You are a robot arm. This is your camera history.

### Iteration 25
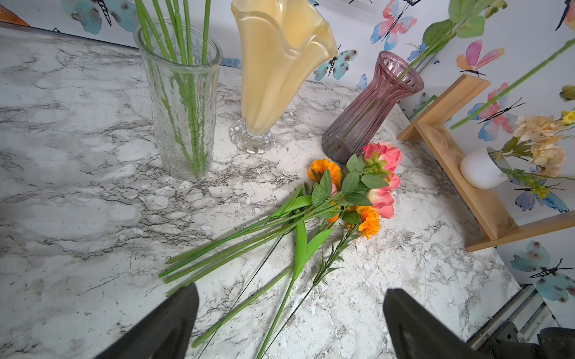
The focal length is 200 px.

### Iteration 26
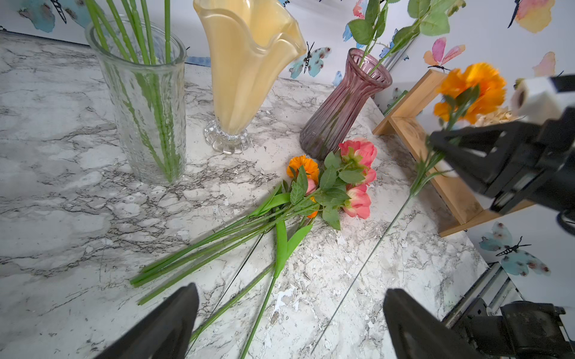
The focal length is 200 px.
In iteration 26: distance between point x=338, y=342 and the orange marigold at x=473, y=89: 37.0 centimetres
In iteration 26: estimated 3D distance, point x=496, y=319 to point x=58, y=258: 70.0 centimetres
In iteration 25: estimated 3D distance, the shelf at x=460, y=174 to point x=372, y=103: 37.3 centimetres
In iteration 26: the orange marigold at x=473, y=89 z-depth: 22.0 centimetres
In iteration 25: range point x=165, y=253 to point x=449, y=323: 53.8 centimetres
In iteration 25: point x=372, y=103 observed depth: 38.8 centimetres
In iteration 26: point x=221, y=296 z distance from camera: 28.5 centimetres
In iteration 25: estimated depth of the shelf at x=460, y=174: 55.5 centimetres
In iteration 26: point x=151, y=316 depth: 7.5 centimetres
